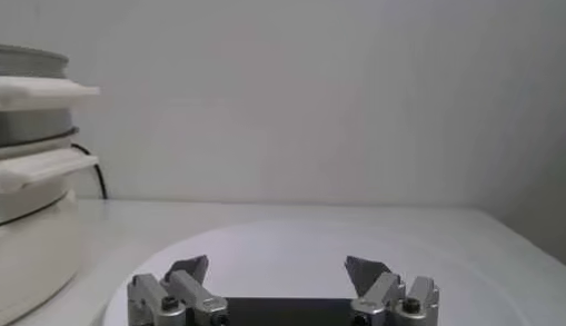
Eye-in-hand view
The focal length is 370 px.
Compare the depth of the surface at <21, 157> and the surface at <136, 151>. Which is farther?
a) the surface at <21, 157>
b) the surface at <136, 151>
b)
